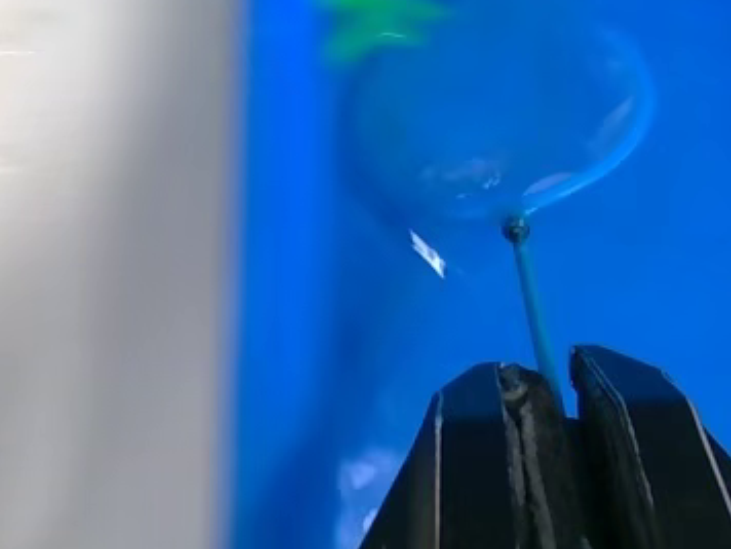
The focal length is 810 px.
what is distance between the spot at (508, 434) and the spot at (643, 373)
Measure in millimetres. Roughly is fine. Answer in JSON.
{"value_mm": 16}
Do you think the spot at (567, 438) or the spot at (284, 208) is closer to the camera? Answer in JSON.
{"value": "spot at (567, 438)"}
Please tell me the depth of the spot at (508, 434) as seen from the camera. Measure in millimetres. Roughly is fine. Answer in JSON.
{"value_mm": 69}
From the camera's point of view, is the spot at (643, 373) or the spot at (563, 177) farther away? Answer in JSON.
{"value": "spot at (563, 177)"}
Estimate the camera's range to the spot at (551, 434). Measure in millimetres. Roughly is fine. Answer in JSON.
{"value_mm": 71}
Tell me the distance from the viewpoint to the spot at (621, 410). Measure in millimetres. Roughly is fine. Answer in JSON.
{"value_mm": 68}
Estimate how far the spot at (567, 438) lies from the spot at (551, 434) in the physical scene. Measure in millimetres. Roughly is fine. Answer in JSON.
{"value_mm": 2}
What is the Euclidean distance between the spot at (284, 208) and the spot at (621, 410)? Measure in millimetres. Roughly is fine. Answer in JSON.
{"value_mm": 60}
